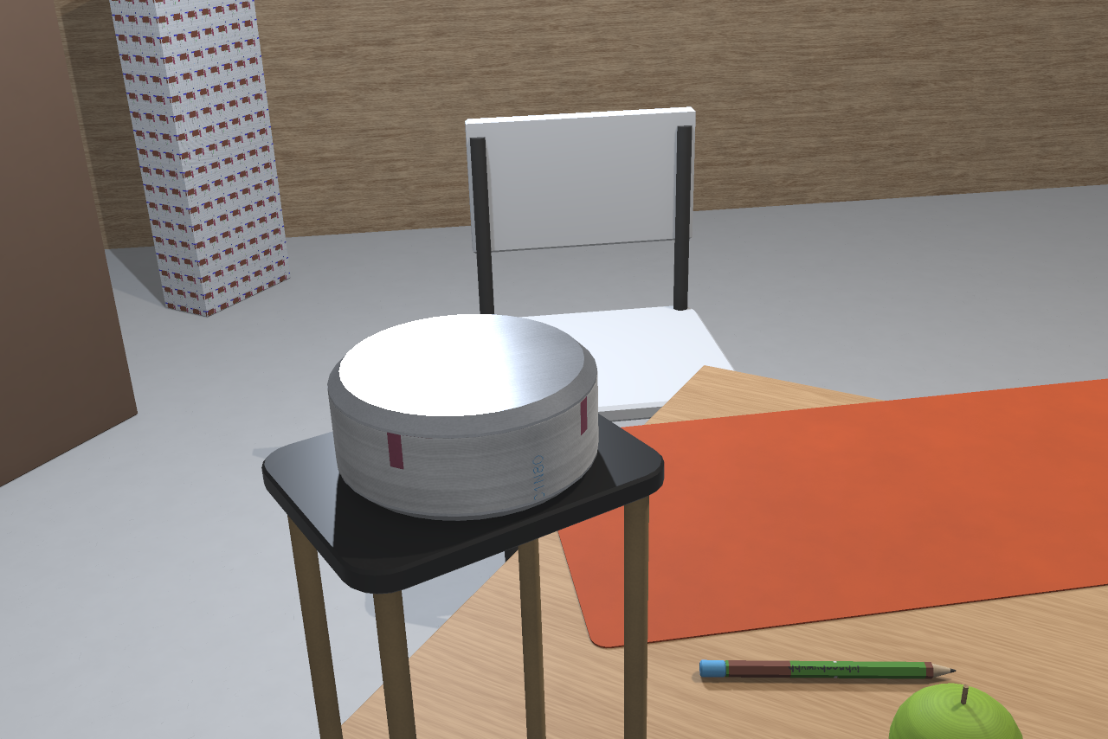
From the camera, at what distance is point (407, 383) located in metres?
0.341

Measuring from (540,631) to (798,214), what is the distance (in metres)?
3.978

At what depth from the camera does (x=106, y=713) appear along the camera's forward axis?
1.880 meters

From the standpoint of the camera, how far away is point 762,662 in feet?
2.148

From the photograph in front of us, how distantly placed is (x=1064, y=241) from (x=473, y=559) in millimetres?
4028

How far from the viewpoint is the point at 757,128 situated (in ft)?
13.884

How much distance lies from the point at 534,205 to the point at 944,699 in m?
1.625

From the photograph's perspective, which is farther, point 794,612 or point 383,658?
point 794,612

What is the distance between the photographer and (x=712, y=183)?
430.0 cm

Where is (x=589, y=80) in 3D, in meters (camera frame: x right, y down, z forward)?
(0.127, -1.043, 4.076)

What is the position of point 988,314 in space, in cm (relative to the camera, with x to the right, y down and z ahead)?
(128.5, -16.2, 333.3)

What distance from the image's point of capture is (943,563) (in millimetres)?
752

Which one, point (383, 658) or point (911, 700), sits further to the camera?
point (911, 700)

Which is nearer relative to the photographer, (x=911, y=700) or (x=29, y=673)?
(x=911, y=700)

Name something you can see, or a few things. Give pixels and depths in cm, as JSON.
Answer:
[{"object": "can", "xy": [464, 415], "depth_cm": 32.1}]

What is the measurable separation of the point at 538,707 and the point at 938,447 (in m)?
0.525

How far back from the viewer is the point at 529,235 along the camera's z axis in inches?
83.29

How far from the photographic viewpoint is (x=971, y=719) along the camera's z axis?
1.770 feet
